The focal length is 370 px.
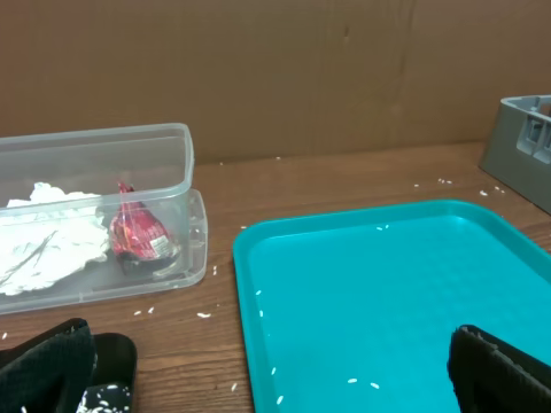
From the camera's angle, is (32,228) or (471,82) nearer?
(32,228)

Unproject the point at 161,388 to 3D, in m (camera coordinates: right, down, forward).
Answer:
(-0.083, 0.132, 0.269)

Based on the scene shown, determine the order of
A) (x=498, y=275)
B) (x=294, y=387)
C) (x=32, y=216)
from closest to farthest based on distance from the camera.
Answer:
(x=294, y=387) < (x=32, y=216) < (x=498, y=275)

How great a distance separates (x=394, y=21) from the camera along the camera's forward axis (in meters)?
0.55

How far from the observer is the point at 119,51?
0.51m

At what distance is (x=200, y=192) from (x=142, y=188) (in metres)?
0.08

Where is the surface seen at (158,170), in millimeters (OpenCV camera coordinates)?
(-147, -45, 469)

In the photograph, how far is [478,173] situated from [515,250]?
20.2 centimetres

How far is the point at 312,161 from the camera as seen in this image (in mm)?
614

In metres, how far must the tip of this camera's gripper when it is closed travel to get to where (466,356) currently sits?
0.05

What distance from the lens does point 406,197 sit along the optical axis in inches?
19.73

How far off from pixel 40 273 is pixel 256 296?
20.6cm

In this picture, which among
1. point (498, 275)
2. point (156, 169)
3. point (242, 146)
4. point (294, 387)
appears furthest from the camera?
point (242, 146)

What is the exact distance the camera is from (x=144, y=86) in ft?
1.75

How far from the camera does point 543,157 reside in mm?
469

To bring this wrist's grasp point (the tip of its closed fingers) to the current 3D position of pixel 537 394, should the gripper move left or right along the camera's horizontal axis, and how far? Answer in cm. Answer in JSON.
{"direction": "right", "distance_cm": 4.8}

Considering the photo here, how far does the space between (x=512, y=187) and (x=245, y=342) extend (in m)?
0.44

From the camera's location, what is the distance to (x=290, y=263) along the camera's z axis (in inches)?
15.08

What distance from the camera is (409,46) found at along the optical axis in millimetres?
568

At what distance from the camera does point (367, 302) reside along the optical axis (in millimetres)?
334

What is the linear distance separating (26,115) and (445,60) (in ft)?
2.09

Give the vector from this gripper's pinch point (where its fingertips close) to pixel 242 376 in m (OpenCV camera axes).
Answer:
(-0.023, 0.092, 0.180)

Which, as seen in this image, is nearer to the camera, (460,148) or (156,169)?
(156,169)

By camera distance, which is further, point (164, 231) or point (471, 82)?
point (471, 82)

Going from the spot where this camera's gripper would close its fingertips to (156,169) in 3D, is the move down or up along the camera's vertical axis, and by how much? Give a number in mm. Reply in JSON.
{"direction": "up", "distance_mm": 81}

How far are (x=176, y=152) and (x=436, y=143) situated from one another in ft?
1.52

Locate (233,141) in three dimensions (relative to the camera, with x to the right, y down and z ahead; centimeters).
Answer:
(-6.8, -10.4, 60.0)
